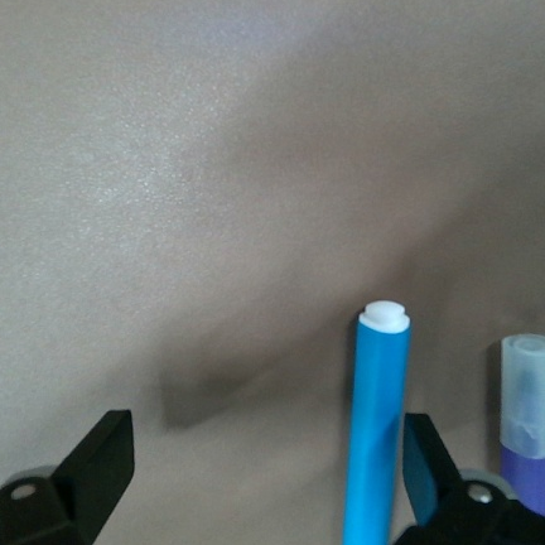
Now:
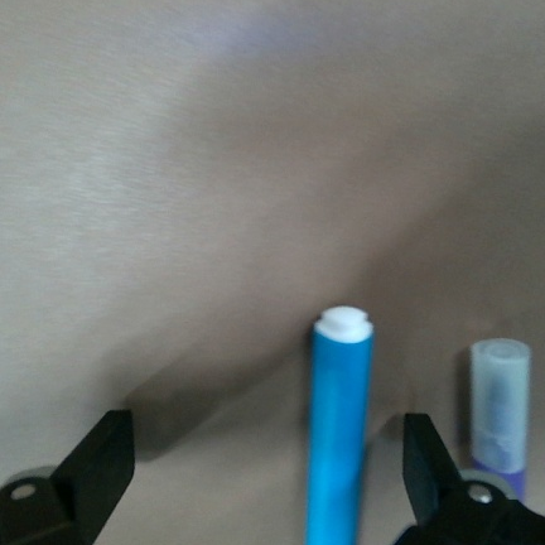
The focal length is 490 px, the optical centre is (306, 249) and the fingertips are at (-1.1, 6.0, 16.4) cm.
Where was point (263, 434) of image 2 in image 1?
[307, 417]
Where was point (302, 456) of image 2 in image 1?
[342, 438]
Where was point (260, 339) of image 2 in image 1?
[307, 330]
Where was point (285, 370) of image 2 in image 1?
[331, 357]
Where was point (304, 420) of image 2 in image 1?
[346, 405]
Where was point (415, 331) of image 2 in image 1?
[450, 324]
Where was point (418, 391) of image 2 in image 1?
[452, 379]
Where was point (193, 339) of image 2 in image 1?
[244, 330]
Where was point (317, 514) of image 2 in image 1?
[357, 491]
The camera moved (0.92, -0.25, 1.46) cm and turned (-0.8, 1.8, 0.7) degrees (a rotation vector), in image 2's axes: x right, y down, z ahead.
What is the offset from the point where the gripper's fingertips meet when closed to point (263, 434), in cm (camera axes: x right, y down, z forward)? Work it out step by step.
Match in image 1: (307, 417)
Lens distortion: small
Corrected for the turn = (307, 417) rotated by (0.8, -1.8, -0.7) degrees = (294, 410)
Parallax in x = 294 − 263 = 31 px
Pixels from centre = 294 − 306 = -12 px
Depth = (focal length × move right − pixels from centre × move ahead) / parallax = (490 × 0.92 − (-12) × 1.46) / 31 = (450.8 − (-17.52)) / 31 = 468.32 / 31 = 15.1 cm
Right of the camera = (x − centre x) × depth / focal length = (263 − 306) × 15.1 / 490 = -1.3 cm
Down from the camera = (y − centre y) × depth / focal length = (434 − 249) × 15.1 / 490 = 5.7 cm
From the fingertips = (right, down, depth) − fingertips = (-1.3, 5.7, 15.1) − (-1.1, 6.0, 16.4) = (-0.2, -0.3, -1.3) cm
Between the fingers? yes
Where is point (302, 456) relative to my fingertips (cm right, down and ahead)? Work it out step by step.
Match in image 1: (342, 438)
Lens distortion: small
Corrected for the turn = (342, 438) rotated by (0.8, -1.8, -0.7) degrees = (329, 429)
Parallax in x = 329 − 302 = 27 px
Pixels from centre = 329 − 306 = 23 px
Depth = (focal length × move right − pixels from centre × move ahead) / parallax = (490 × 0.92 − 23 × 1.46) / 27 = (450.8 − 33.58) / 27 = 417.22 / 27 = 15.5 cm
Right of the camera = (x − centre x) × depth / focal length = (302 − 306) × 15.5 / 490 = -0.1 cm
Down from the camera = (y − centre y) × depth / focal length = (456 − 249) × 15.5 / 490 = 6.5 cm
From the fingertips = (right, down, depth) − fingertips = (-0.1, 6.5, 15.5) − (-1.1, 6.0, 16.4) = (1.0, 0.5, -0.9) cm
Between the fingers? yes
